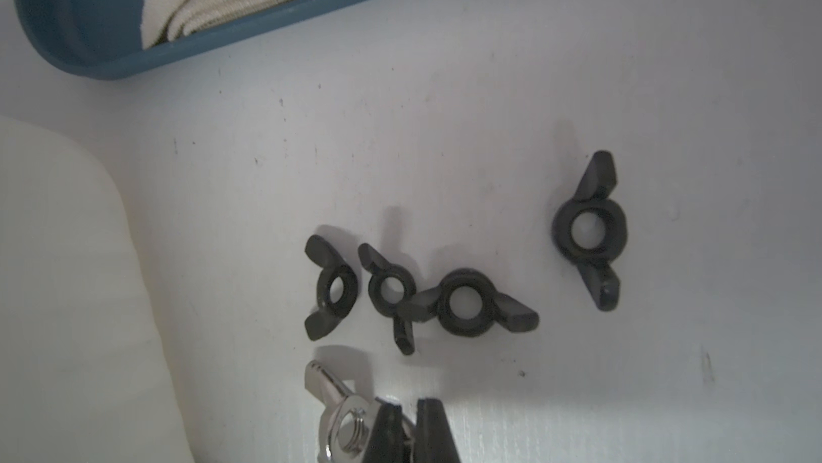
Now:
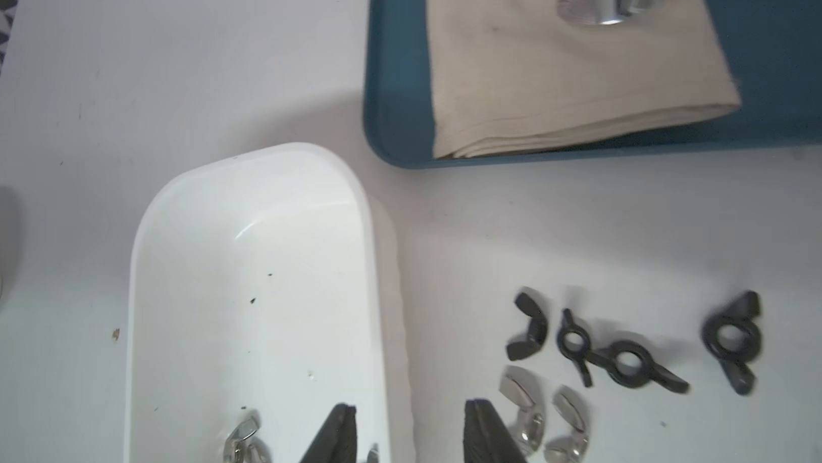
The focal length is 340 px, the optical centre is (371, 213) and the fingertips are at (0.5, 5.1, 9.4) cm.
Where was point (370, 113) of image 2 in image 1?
[38, 2]
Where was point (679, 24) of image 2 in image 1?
out of view
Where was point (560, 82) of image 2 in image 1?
out of view
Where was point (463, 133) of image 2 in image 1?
out of view
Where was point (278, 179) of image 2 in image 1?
out of view
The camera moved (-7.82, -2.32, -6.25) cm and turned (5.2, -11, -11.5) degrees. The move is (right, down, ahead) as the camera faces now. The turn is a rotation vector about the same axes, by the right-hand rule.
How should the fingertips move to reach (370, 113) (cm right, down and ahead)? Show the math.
Same point in image 1: (38, 2)
Lens distortion: small
Without the rotation = (38, 2) rotated by (-5.2, 11, 11.5) degrees = (194, 22)
Disparity in x = 194 − 370 = -176 px
Pixels from centre = 194 − 371 = -177 px
Depth = (focal length × move right − pixels from centre × move ahead) ÷ disparity = (340 × (-7.82) − (-177) × (-6.25)) ÷ (-176) = (-2658.8 − 1106.25) ÷ (-176) = -3765.05 ÷ (-176) = 21.4 cm
Right of the camera ≈ 0.0 cm
Down from the camera ≈ -5.9 cm
Offset = (right, down, depth) − fingertips = (0.0, -5.9, 21.4) − (0.5, 5.1, 9.4) = (-0.5, -11.0, 12.0) cm
Would the fingertips close on that exact spot? no
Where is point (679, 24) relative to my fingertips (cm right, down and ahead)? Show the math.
Same point in image 1: out of view, so can't triangulate
Estimated depth ≈ 15.1 cm
Right of the camera ≈ 13.7 cm
Down from the camera ≈ -7.9 cm
Offset = (right, down, depth) − fingertips = (13.7, -7.9, 15.1) − (0.5, 5.1, 9.4) = (13.2, -13.0, 5.7) cm
Would the fingertips close on that exact spot? no
